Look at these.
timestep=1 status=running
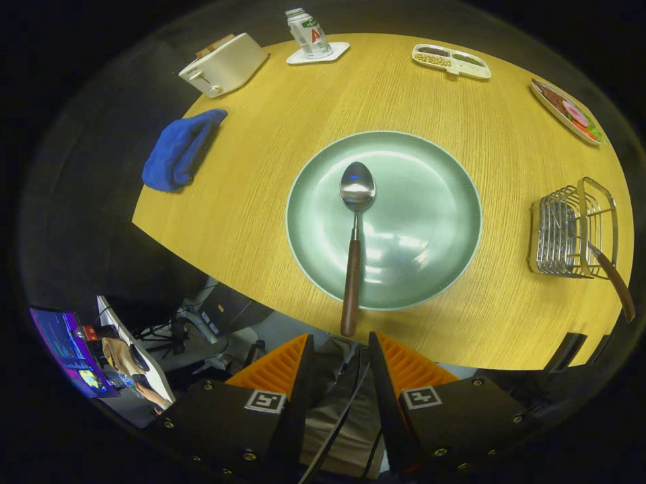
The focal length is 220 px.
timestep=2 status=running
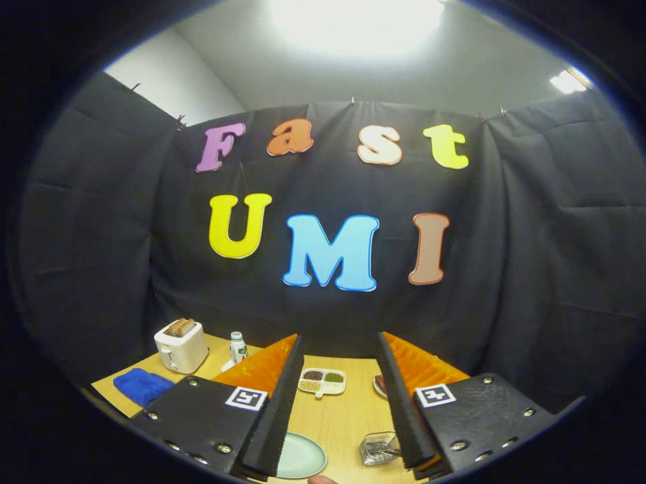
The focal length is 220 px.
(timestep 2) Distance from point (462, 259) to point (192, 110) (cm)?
242.4 centimeters

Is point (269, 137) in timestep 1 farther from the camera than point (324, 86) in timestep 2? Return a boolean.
false

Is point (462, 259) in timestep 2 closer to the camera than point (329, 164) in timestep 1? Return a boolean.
false

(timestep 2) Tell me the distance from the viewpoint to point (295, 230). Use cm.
84.9 centimeters

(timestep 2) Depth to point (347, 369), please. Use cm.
73.6 centimeters

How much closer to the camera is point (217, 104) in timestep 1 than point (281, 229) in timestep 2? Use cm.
45.5 centimeters

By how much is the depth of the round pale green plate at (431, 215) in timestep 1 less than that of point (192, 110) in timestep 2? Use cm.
119.0 centimeters

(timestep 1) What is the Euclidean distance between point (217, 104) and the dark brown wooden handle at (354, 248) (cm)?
55.8 centimeters

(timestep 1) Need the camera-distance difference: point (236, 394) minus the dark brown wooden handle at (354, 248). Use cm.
-15.8 centimeters

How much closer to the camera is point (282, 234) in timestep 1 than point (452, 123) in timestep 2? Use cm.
47.1 centimeters

